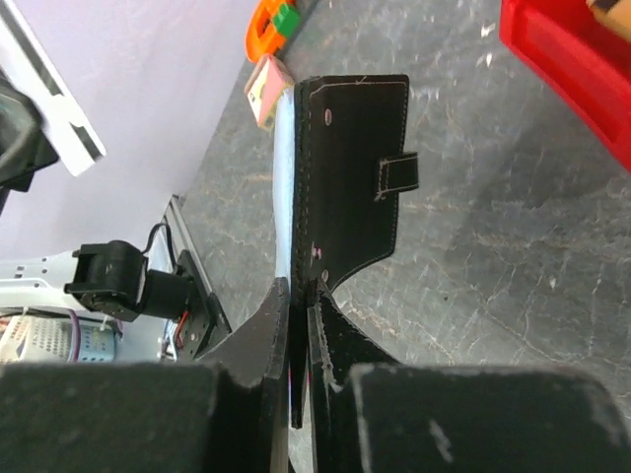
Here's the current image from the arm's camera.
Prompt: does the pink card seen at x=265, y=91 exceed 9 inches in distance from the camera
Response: Yes.

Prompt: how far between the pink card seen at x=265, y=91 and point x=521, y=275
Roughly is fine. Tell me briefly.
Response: Around 16 inches.

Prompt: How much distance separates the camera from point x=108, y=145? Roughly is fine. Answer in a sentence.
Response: It's about 29 inches away.

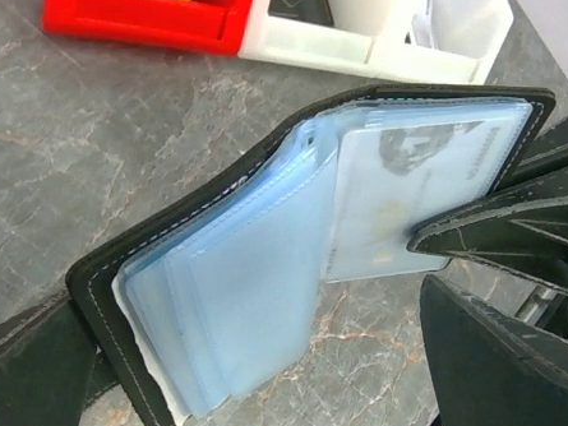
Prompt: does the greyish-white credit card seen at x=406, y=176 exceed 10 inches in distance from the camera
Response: No.

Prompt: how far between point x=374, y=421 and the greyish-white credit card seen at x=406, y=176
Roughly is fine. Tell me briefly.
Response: Around 9 inches.

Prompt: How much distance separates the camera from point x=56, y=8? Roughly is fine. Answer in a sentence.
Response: It's about 11 inches away.

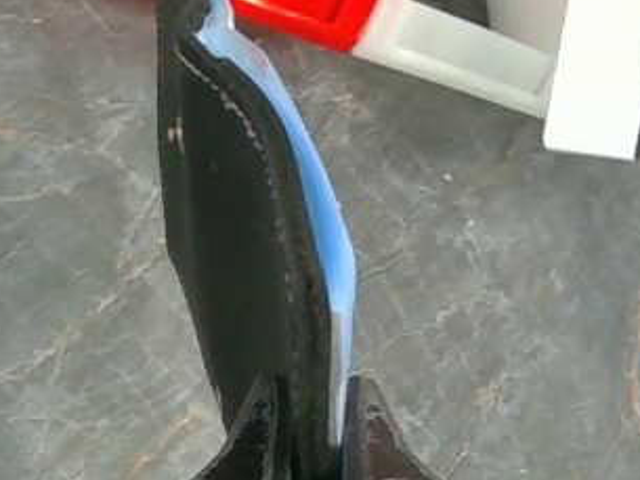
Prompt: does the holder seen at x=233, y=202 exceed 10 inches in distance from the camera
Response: No.

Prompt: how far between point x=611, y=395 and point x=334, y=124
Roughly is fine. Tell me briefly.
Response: Around 8 inches.

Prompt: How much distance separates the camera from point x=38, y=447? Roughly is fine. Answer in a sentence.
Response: It's about 11 inches away.

